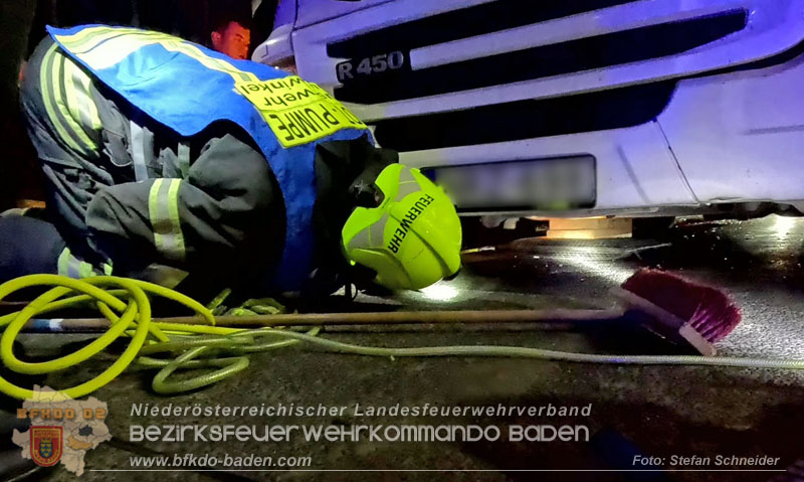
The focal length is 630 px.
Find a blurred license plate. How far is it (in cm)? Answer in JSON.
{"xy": [521, 183], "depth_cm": 167.5}
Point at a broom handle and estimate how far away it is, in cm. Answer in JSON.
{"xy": [376, 317], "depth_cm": 143.0}
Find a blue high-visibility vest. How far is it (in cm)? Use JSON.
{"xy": [225, 98], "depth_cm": 147.0}
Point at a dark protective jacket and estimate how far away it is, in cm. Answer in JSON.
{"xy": [183, 179], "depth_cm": 149.5}
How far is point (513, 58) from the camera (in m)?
1.60
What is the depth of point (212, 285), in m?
1.58
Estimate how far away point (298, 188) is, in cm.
149.3
